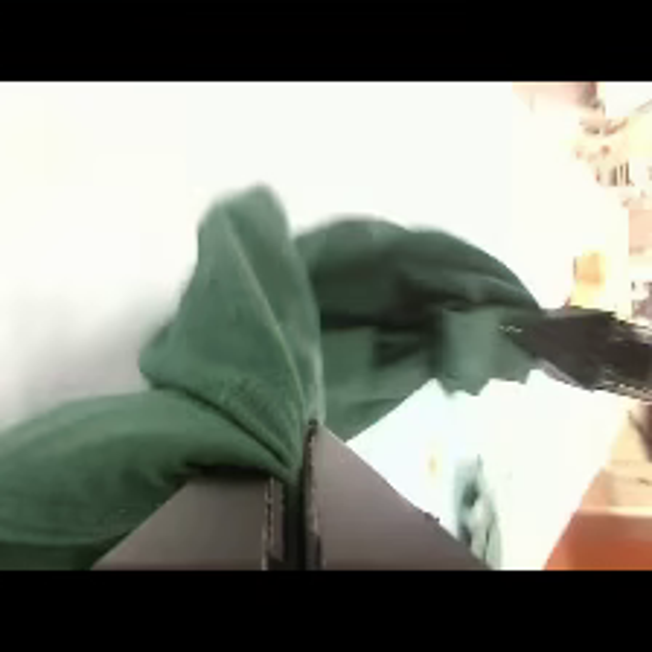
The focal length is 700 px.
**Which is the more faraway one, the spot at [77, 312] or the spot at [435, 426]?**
The spot at [435, 426]

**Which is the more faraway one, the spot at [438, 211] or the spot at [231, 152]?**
The spot at [438, 211]

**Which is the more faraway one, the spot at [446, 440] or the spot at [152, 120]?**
The spot at [446, 440]

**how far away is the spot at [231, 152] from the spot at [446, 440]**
18.6 inches

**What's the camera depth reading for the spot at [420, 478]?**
29.7 inches

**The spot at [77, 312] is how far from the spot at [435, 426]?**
20.2 inches

